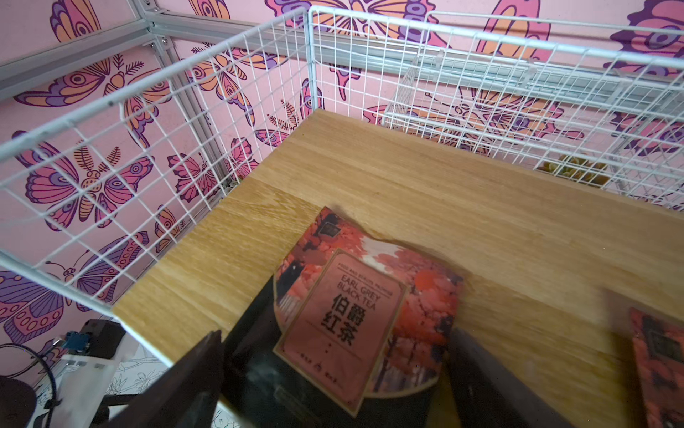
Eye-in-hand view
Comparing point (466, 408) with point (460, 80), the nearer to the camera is point (466, 408).
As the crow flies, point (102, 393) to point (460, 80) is 0.517 m.
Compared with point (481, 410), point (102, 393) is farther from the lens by 0.154 m.
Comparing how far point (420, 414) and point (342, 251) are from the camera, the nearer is point (420, 414).
